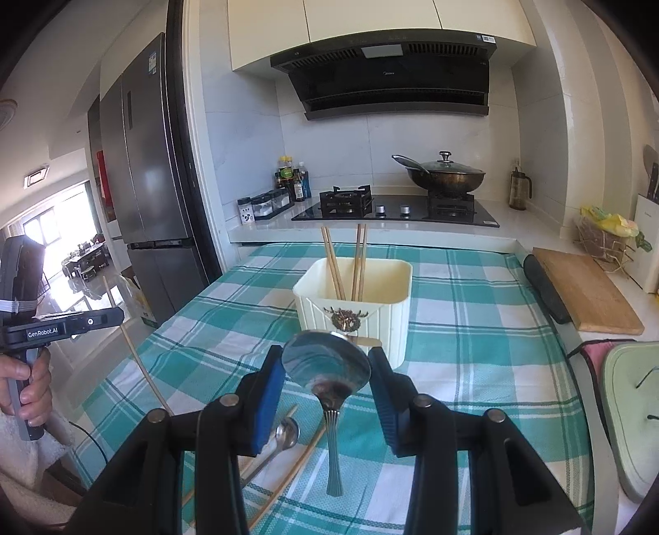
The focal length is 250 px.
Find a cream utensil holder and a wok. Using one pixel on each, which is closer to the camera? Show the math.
Cream utensil holder: pixel (381, 316), depth ≈ 30.8 cm
Wok: pixel (442, 175), depth ≈ 72.9 cm
Depths: 30.8 < 72.9
Answer: cream utensil holder
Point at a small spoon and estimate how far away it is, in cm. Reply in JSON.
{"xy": [287, 433], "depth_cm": 26.9}
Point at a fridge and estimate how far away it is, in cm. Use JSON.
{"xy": [149, 166], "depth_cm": 86.4}
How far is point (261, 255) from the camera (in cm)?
81.7
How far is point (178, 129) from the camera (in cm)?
69.9
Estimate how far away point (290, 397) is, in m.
0.336
